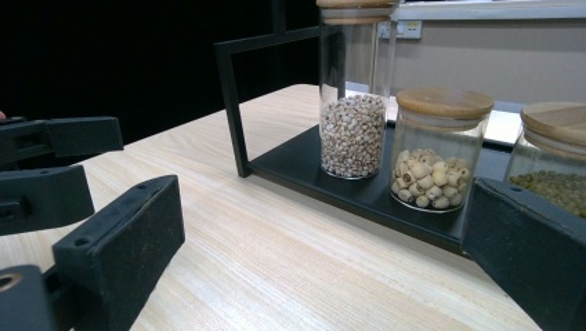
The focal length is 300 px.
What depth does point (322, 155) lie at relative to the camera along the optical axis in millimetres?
347

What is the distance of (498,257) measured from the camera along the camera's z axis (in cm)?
8.1

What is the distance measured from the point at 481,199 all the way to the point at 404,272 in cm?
16.9

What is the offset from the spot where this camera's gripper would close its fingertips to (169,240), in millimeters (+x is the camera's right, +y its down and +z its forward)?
(-44, 15, -27)

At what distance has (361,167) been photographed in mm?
332

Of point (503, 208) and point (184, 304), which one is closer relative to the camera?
point (503, 208)

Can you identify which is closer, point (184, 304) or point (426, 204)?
point (184, 304)

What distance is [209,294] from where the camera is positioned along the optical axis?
0.225 m

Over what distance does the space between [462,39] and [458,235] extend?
1.762 m

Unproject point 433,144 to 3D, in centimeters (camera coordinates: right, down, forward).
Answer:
(11.9, -1.8, 25.4)

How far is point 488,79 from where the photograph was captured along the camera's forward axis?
1.623 m

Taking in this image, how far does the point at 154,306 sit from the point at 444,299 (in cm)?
20.8

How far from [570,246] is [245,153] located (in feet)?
1.068

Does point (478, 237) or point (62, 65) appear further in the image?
point (62, 65)

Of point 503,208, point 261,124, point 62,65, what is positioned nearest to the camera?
point 503,208

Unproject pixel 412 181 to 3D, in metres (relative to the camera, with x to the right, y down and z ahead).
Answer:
(0.110, 0.015, 0.275)

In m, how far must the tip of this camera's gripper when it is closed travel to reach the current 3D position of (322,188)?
0.217

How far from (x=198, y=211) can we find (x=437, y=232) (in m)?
0.230

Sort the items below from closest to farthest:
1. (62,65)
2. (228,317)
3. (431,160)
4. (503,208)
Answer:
(503,208) < (228,317) < (431,160) < (62,65)

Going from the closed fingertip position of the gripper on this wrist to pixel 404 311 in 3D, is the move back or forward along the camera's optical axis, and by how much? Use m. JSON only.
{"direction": "forward", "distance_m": 0.093}

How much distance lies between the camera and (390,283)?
0.226 meters

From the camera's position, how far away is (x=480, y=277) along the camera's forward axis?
0.739 feet

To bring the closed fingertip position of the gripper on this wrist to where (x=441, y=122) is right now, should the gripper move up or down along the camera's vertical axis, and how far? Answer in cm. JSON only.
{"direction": "up", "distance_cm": 4.2}

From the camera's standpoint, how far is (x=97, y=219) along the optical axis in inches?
2.66

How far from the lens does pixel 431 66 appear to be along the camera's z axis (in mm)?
1789

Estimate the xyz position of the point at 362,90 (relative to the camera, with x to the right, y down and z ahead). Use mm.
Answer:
(69, -74, 294)

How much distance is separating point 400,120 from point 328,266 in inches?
5.66
